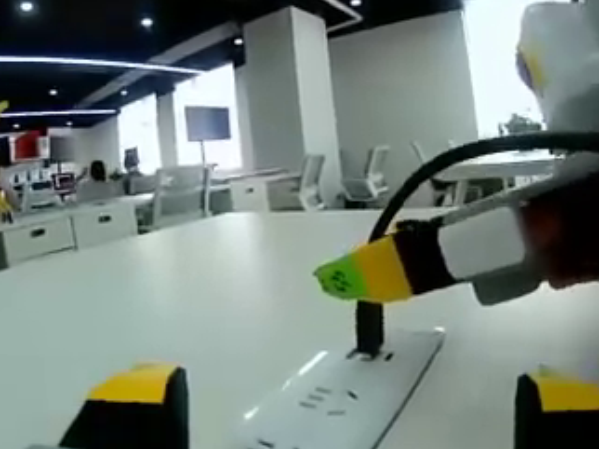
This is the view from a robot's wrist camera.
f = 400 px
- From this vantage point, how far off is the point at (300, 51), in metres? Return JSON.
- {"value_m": 4.00}
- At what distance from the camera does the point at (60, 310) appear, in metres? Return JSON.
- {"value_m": 0.33}
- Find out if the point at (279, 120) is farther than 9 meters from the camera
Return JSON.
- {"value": false}
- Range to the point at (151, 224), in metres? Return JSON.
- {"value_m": 2.27}
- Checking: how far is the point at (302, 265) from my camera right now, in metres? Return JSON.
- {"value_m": 0.42}
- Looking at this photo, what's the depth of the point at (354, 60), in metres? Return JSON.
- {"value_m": 4.97}
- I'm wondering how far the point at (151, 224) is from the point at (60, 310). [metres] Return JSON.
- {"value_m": 2.05}
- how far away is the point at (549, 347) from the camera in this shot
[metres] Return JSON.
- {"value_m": 0.17}
